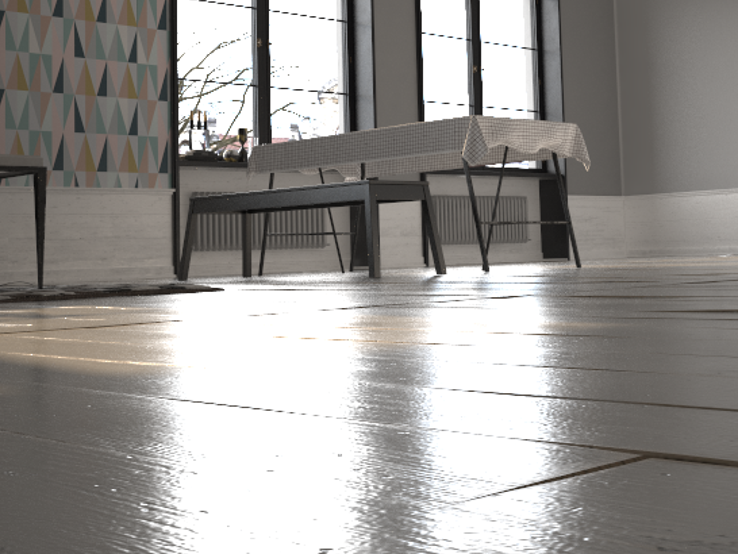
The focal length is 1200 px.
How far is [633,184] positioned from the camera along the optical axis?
11387mm

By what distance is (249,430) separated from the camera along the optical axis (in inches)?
30.2

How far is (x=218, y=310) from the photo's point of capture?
8.51 feet

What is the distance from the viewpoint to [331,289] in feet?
12.6

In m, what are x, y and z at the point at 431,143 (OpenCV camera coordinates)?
(0.32, -0.68, 6.10)

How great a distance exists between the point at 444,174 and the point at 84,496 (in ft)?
31.1

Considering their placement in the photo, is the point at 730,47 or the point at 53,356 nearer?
the point at 53,356

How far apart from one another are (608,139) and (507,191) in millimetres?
1296

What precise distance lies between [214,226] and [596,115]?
431 cm

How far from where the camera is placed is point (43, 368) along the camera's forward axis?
131cm

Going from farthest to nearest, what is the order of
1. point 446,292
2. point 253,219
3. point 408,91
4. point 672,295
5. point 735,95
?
point 735,95 → point 408,91 → point 253,219 → point 446,292 → point 672,295

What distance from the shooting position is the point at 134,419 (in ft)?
2.76

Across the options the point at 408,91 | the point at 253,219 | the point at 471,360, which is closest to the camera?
the point at 471,360

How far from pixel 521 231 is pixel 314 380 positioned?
9839mm

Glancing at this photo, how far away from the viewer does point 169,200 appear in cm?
823

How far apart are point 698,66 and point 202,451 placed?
1073 centimetres

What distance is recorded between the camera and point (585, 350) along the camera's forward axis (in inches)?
48.9

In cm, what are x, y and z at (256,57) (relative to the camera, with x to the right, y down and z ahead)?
(-84, -164, 893)

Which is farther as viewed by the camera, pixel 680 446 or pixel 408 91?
pixel 408 91

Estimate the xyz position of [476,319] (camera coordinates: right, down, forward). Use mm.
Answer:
(170, 67, 1898)

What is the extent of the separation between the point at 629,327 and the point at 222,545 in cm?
115

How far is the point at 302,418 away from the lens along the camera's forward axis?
81 centimetres

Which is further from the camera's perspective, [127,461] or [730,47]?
[730,47]
